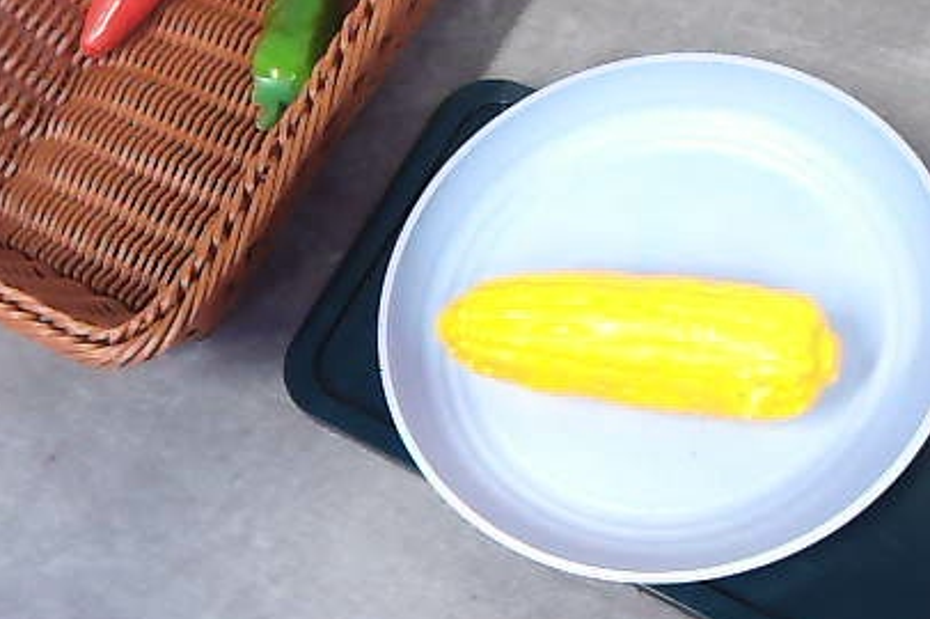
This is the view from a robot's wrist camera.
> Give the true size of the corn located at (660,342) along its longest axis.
0.133 m
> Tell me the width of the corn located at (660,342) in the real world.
0.042 m
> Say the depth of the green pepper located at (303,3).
0.427 m
